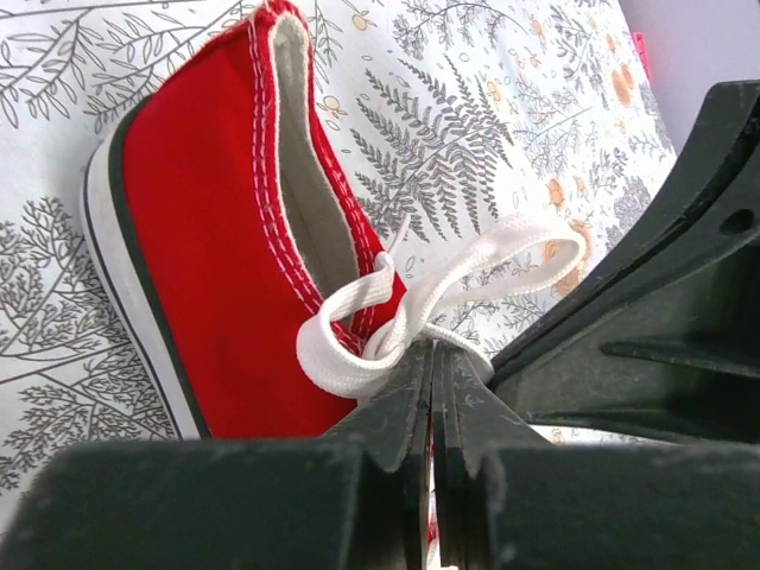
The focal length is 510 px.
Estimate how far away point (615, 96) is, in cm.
50.4
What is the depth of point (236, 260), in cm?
11.7
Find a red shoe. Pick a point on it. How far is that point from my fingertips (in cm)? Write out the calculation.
Where the fingertips would meet: pixel (439, 355), depth ≈ 14.9 cm
Red shoe: pixel (232, 234), depth ≈ 11.7 cm
Ahead = object depth − fingertip depth = 11.7 − 14.9 = -3.2 cm
Right of the fingertips ≈ -4.7 cm
Down from the fingertips ≈ -3.2 cm
Total distance = √(ahead² + right² + down²) = √((-3.2)² + (-4.7)² + (-3.2)²) = 6.5 cm
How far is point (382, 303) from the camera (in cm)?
13.9
